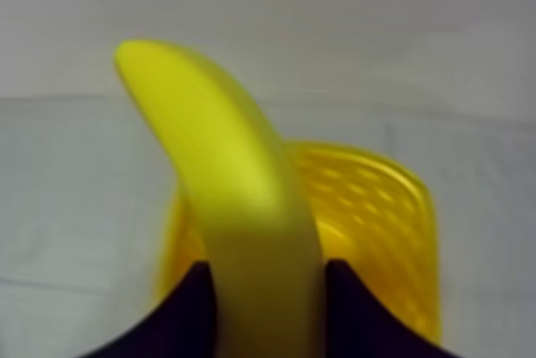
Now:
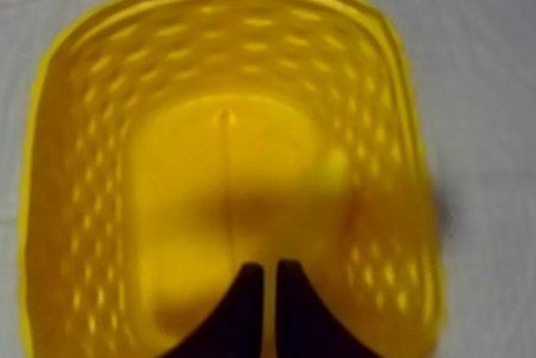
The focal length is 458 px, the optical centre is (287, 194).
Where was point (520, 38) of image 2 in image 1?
[520, 181]
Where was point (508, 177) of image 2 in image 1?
[496, 296]
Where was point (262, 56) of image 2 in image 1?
[326, 194]
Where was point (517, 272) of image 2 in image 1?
out of view
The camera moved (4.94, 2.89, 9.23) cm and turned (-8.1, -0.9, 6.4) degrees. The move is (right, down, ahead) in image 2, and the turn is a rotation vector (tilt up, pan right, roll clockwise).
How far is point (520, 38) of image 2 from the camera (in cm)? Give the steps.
In image 1: (520, 181)
Lens distortion: too large to triangulate
Depth ≈ 33.0 cm
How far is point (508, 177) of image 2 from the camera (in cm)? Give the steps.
In image 1: (496, 296)
Lens distortion: too large to triangulate
Depth ≈ 29.9 cm
